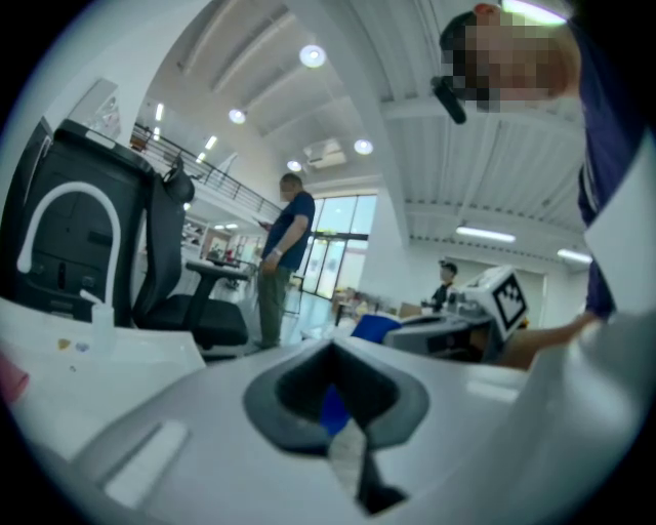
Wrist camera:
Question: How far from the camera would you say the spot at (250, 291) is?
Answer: Roughly 3.24 m.

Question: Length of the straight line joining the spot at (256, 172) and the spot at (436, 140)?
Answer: Roughly 5.73 m.

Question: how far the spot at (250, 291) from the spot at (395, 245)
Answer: Roughly 3.93 m.

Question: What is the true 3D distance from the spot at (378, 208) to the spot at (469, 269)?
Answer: Roughly 3.19 m.

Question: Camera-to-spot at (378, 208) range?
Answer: Roughly 4.60 m.

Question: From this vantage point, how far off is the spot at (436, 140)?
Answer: Roughly 1.26 m.

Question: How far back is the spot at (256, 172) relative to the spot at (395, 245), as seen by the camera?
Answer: Roughly 0.78 m.

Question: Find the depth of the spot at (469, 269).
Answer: Roughly 3.30 m.

